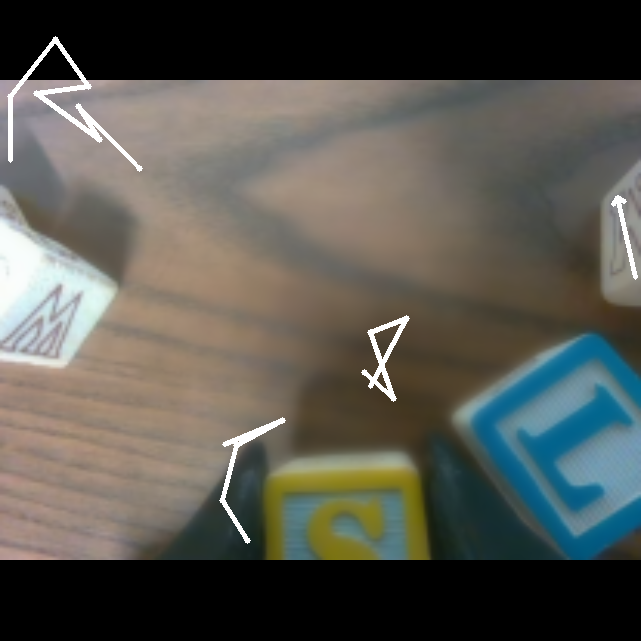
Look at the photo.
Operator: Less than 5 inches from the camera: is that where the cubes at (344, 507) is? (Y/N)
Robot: Y.
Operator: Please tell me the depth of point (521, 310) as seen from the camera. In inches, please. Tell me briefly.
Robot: The image puts point (521, 310) at a depth of 4.4 inches.
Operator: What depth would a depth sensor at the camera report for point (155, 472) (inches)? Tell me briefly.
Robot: The image puts point (155, 472) at a depth of 4.7 inches.
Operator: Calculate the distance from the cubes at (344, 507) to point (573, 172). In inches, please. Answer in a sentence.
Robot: The distance separating the cubes at (344, 507) and point (573, 172) is roughly 4.2 inches.
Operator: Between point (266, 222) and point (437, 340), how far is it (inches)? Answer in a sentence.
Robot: Measured in 3D, the distance from point (437, 340) to point (266, 222) is 2.4 inches.
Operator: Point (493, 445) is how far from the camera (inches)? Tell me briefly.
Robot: The distance between the lens and point (493, 445) is 3.1 inches.
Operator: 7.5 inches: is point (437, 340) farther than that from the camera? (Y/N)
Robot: N.
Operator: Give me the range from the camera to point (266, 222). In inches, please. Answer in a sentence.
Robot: Seen from the camera, point (266, 222) lies at a depth of 5.1 inches.
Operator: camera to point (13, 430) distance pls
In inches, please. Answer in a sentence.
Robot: The estimated depth of point (13, 430) from the camera is 5.1 inches.
